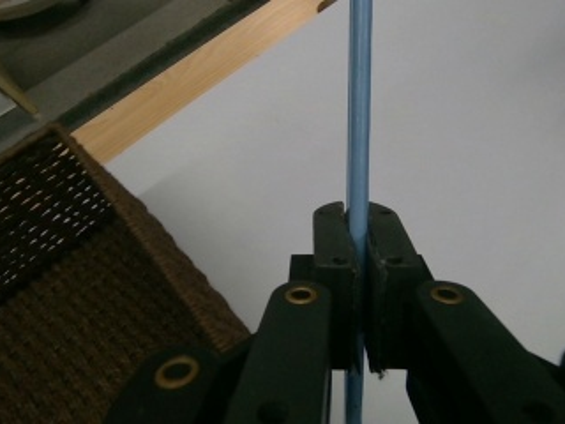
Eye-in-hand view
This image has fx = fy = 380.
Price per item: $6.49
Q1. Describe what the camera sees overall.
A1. A dark gripper holds a thin blue rod between its fingers above a plain white surface. A brown woven basket sits at the left, and a light wooden edge runs across the upper left. Beyond that edge is a darker greyish area.

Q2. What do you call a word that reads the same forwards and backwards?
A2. A palindrome

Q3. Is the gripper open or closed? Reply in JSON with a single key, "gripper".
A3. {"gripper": "closed"}

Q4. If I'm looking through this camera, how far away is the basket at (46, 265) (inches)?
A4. 15.2 in

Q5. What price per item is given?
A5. $6.49 per item

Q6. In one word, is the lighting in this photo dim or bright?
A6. Dim

